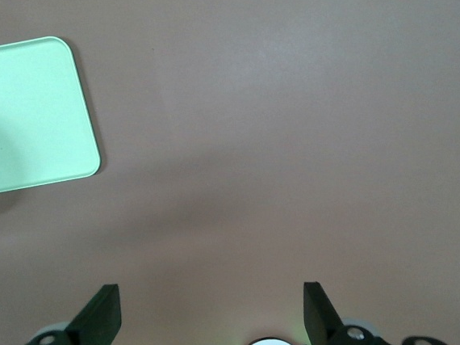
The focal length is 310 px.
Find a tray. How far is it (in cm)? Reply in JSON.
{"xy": [32, 129], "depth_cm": 60.3}
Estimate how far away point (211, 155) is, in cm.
62.1
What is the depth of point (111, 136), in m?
0.61
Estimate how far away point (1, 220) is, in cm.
64.9
